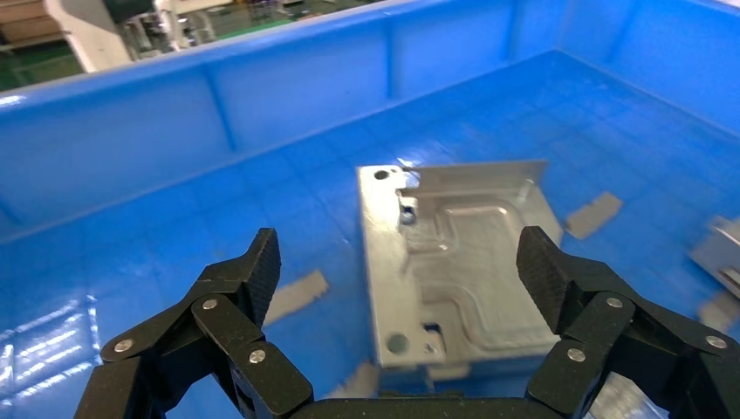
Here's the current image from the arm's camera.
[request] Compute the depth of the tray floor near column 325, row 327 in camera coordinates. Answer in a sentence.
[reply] It's about 26.8 cm away.
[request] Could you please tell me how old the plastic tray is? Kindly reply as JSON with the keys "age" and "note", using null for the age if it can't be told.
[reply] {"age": null, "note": "The age of the tray can't be told from the photo."}
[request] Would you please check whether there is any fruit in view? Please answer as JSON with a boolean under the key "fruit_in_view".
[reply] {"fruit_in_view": false}
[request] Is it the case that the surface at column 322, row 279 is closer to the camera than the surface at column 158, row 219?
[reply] yes
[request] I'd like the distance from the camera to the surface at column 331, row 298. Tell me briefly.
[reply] 28.6 cm.
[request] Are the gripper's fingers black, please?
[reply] Yes, the gripper's fingers are black.
